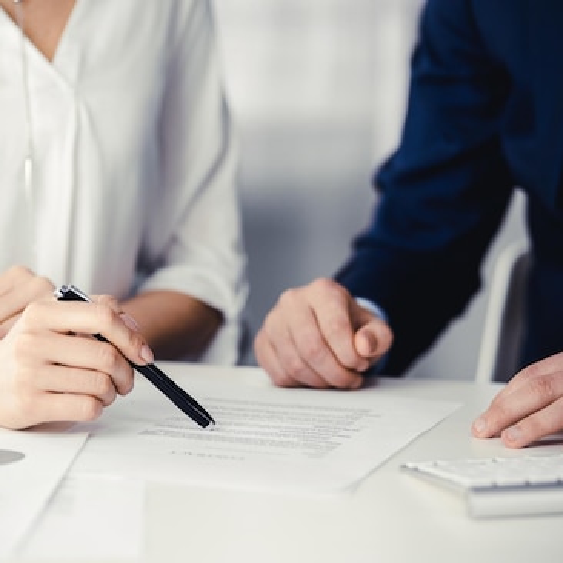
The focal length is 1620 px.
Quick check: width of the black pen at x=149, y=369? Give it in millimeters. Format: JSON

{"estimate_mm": 11}

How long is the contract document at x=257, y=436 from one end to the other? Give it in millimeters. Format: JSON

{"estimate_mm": 256}

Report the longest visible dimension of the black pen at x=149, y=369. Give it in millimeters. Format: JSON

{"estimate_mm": 144}

